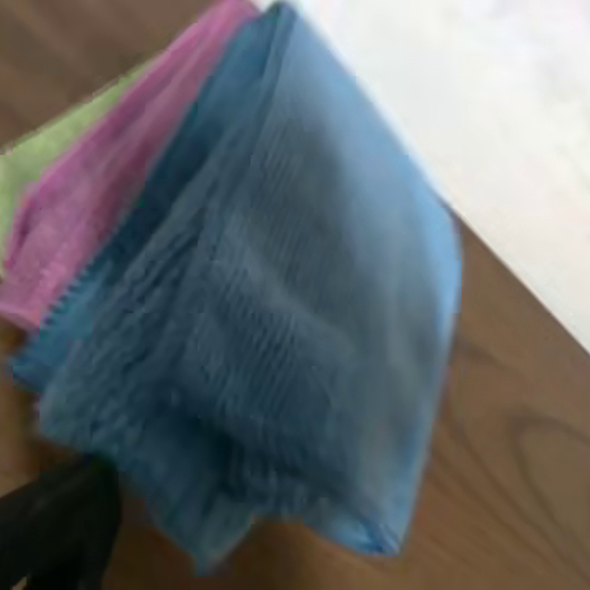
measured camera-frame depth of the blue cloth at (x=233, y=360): 130 mm.
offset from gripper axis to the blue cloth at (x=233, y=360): Left: 30 mm, up: 1 mm.
